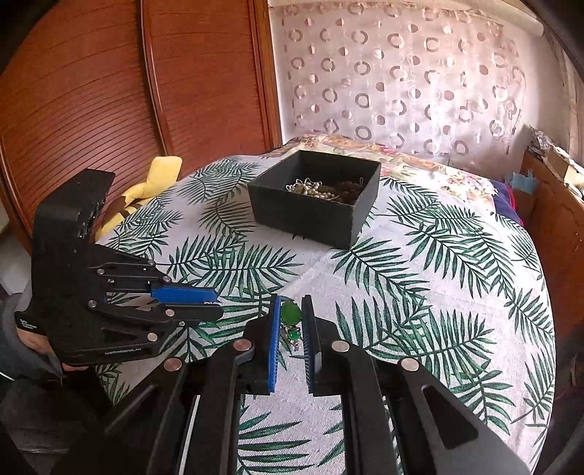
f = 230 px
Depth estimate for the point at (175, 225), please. 12 in
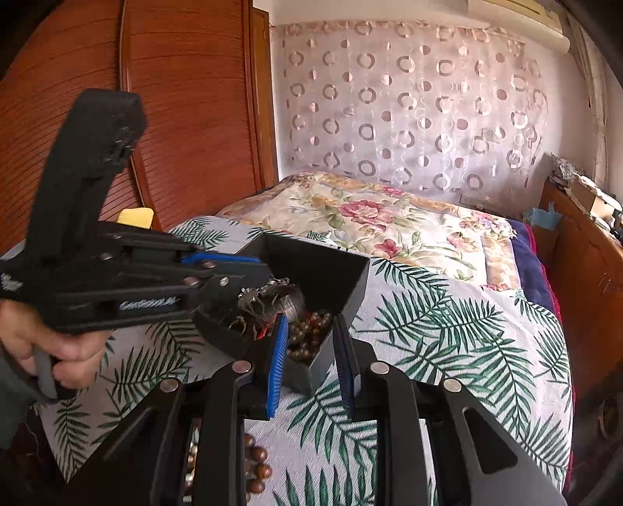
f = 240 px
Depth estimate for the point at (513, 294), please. 22 in
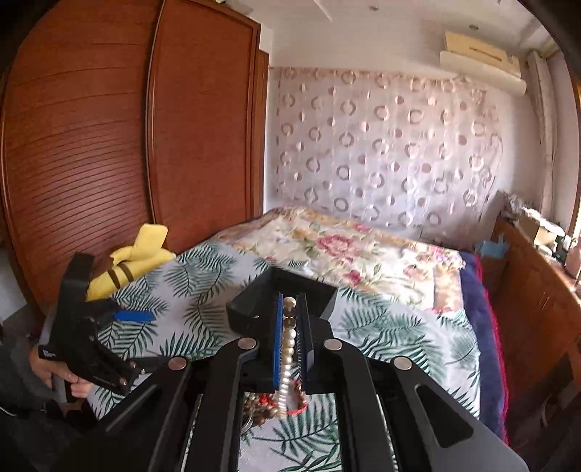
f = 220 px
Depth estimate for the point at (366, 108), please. 66 in
